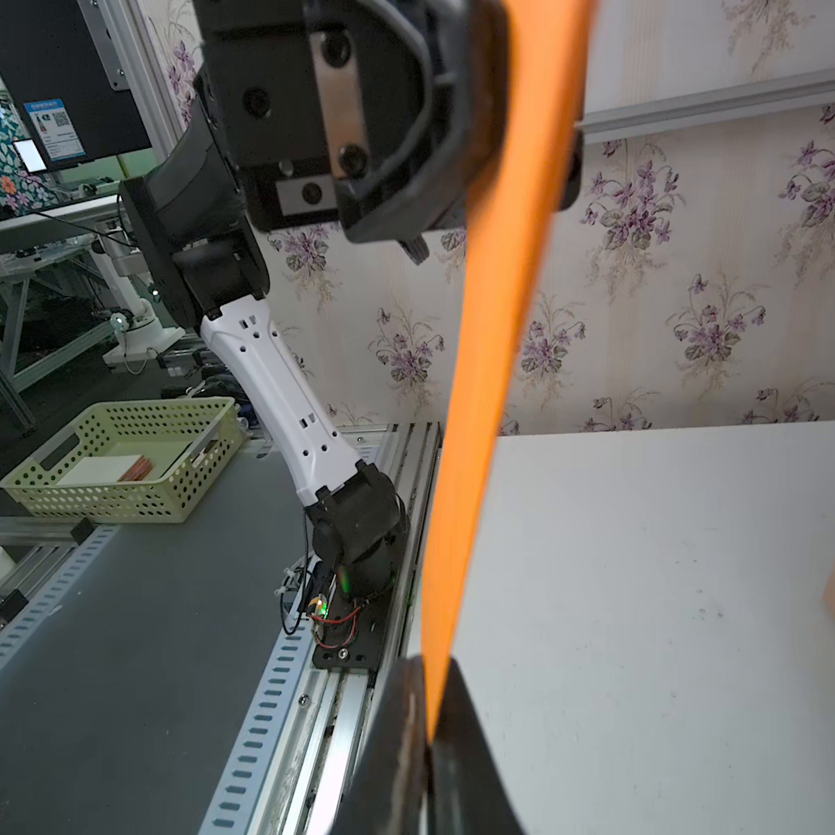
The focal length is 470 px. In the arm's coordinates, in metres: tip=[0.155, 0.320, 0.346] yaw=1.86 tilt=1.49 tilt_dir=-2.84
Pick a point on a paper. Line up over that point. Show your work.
Paper: at (487, 405)
Where the gripper would land: below the image
Offset right in the image ≈ 0.018 m
Offset up in the image ≈ -0.001 m
Image right, in the arm's axes = (cos(yaw), sin(yaw)) = (cos(1.86), sin(1.86)) = (-0.285, 0.958)
Image up, in the arm's axes = (-sin(yaw), cos(yaw)) = (-0.958, -0.285)
Move = offset right × image right + offset up × image up = 0.018 × (-0.285, 0.958) + (-0.001) × (-0.958, -0.285) = (-0.004, 0.018) m
New position = tip + move = (0.155, 0.320) + (-0.004, 0.018) = (0.151, 0.338) m
Length of the move = √((-0.004)² + 0.018²) = 0.018 m
Already lined up (within 0.02 m)? 0.018 < 0.02, so yes
